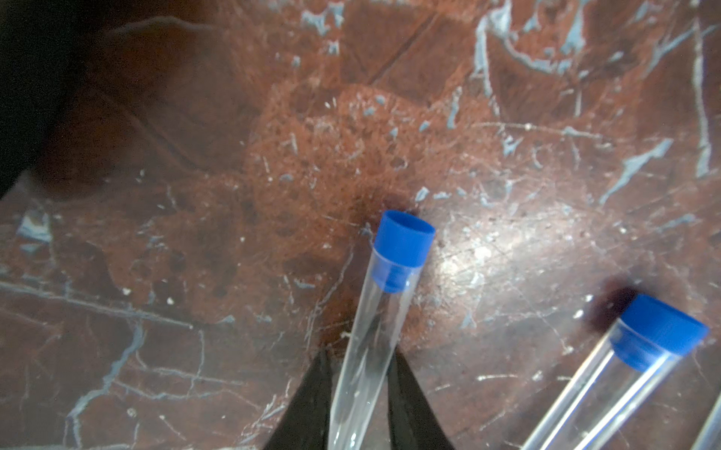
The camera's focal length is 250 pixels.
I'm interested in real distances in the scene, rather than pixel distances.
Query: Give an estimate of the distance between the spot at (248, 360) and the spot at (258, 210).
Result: 5.7 centimetres
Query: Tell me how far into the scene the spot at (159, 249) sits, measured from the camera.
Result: 8.4 centimetres
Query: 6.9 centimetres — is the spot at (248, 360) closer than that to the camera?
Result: No
